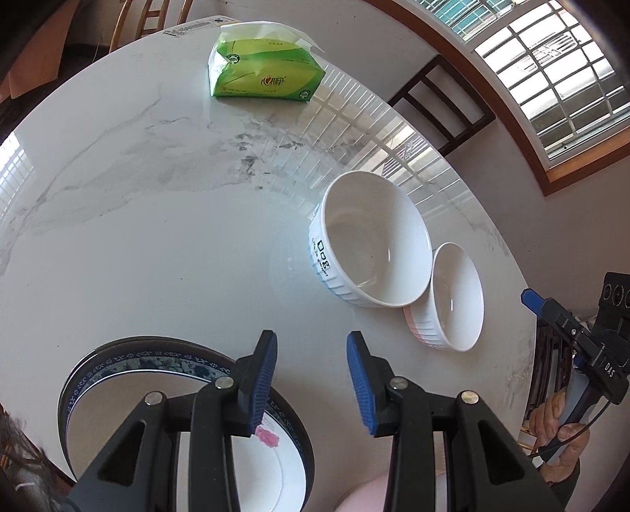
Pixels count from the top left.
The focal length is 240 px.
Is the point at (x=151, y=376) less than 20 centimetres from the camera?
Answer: yes
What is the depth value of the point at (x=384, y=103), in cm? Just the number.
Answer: 36.5
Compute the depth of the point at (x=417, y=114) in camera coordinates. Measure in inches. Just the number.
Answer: 29.7
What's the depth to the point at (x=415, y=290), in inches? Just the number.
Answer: 7.2
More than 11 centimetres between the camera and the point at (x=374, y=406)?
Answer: no
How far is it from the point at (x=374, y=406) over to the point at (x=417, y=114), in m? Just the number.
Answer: 1.049
